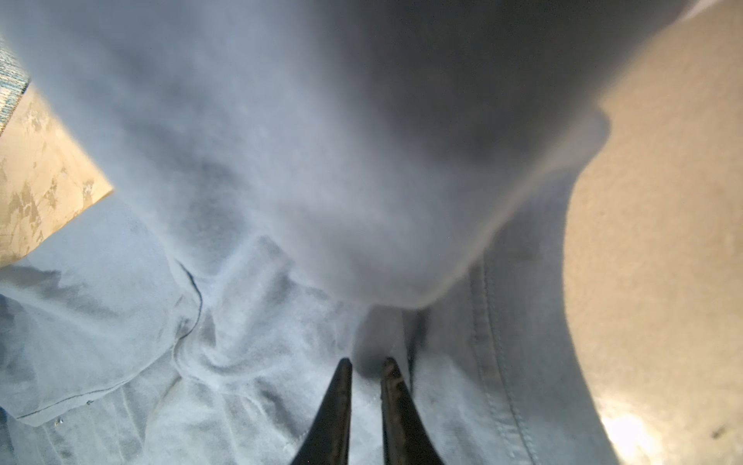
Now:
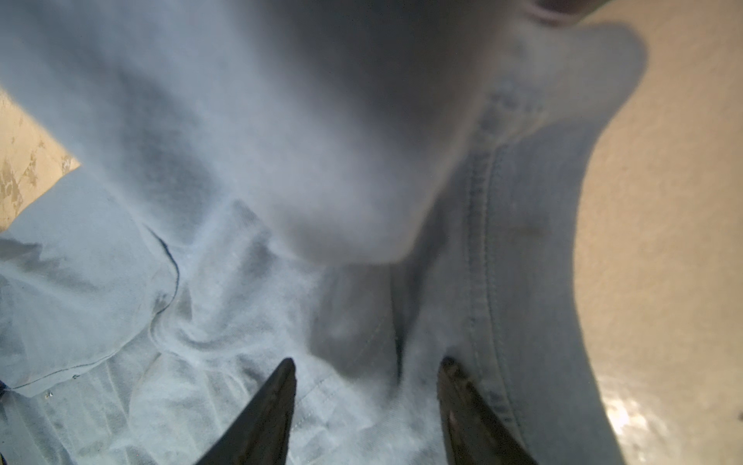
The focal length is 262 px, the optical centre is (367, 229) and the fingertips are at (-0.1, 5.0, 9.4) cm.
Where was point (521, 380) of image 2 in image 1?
[523, 393]
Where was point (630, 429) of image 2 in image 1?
[617, 445]
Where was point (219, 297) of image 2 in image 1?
[244, 324]
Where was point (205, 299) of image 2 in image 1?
[229, 326]
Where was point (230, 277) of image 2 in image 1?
[255, 306]
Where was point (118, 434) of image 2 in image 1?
[131, 460]
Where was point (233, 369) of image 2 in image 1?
[251, 392]
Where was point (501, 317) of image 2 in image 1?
[501, 334]
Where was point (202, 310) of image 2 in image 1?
[226, 337]
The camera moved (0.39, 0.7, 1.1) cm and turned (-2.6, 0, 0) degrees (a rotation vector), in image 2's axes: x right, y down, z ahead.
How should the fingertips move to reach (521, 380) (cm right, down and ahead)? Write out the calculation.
Match in image 1: (523, 393)
Lens distortion: small
Without the rotation = (523, 393) rotated by (2.6, 0, 0) degrees = (519, 377)
Disparity in y = 377 − 380 = -3 px, too small to triangulate
Estimated depth ≈ 8.5 cm
Right of the camera ≈ 5.1 cm
Down from the camera ≈ 4.6 cm
From the fingertips = (right, down, depth) − fingertips = (5.1, 4.6, 8.5) − (-0.1, 5.0, 9.4) = (5.2, -0.4, -0.9) cm
Between the fingers? no
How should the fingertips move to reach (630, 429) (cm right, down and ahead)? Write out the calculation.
Match in image 1: (617, 445)
Lens distortion: small
Without the rotation = (617, 445) rotated by (2.6, 0, 0) degrees = (608, 426)
Disparity in x = 608 − 630 = -22 px
Pixels from centre = 608 − 367 = 241 px
Depth = (focal length × move right − pixels from centre × move ahead) ÷ disparity = (262 × 0.39 − 241 × 1.1) ÷ (-22) = (102.18 − 265.1) ÷ (-22) = -162.92 ÷ (-22) = 7.4 cm
Right of the camera ≈ 7.5 cm
Down from the camera ≈ 5.3 cm
From the fingertips = (right, down, depth) − fingertips = (7.5, 5.3, 7.4) − (-0.1, 5.0, 9.4) = (7.6, 0.3, -2.0) cm
Between the fingers? no
